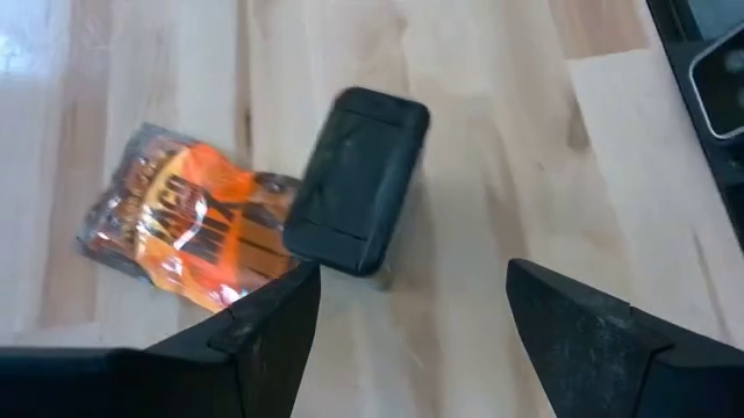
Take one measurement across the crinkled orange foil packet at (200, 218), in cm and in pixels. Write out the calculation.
Actual span ≈ 7.2 cm
Endpoints: (169, 291), (227, 159)
Span in the image = sqrt((227 - 169)^2 + (291 - 159)^2) = 144 px
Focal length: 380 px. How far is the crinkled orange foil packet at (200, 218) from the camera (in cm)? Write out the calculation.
Depth = focal length * actual span / span in the image = 380 * 7.2 / 144 = 19.0 cm
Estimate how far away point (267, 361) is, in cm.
7.0
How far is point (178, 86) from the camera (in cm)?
21.9
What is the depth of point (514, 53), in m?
0.21
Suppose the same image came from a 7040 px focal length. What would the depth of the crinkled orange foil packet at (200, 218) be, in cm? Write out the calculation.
Depth = focal length * actual span / span in the image = 7040 * 7.2 / 144 = 352.0 cm
